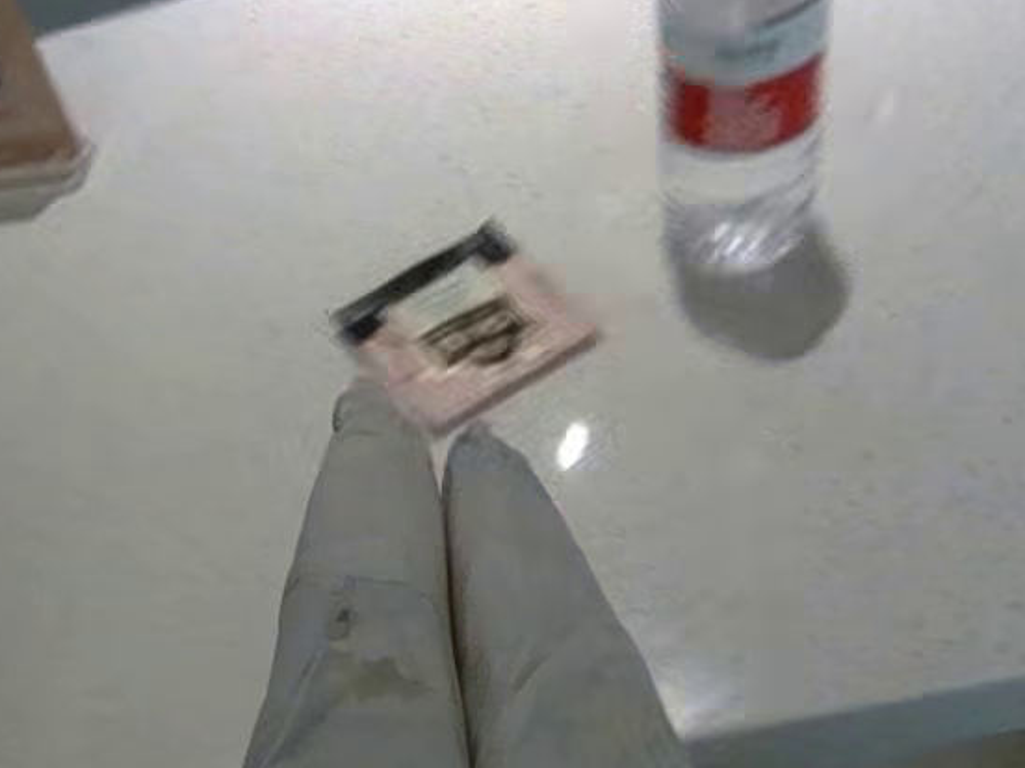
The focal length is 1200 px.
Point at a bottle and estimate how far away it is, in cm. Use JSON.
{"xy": [738, 223], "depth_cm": 50.5}
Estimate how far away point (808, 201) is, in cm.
51.2
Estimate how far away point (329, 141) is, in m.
0.66
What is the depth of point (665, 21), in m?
0.46
